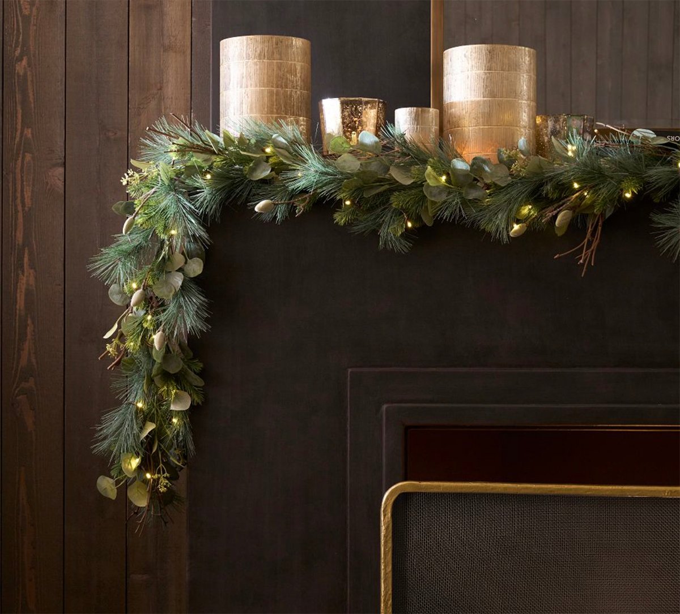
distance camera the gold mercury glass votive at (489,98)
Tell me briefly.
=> 1.85 m or so.
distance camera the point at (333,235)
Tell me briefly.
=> 1.84 m or so.
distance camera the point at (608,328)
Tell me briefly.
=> 1.82 m or so.
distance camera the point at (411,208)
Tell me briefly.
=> 1.78 m or so.
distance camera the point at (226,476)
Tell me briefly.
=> 1.86 m or so.
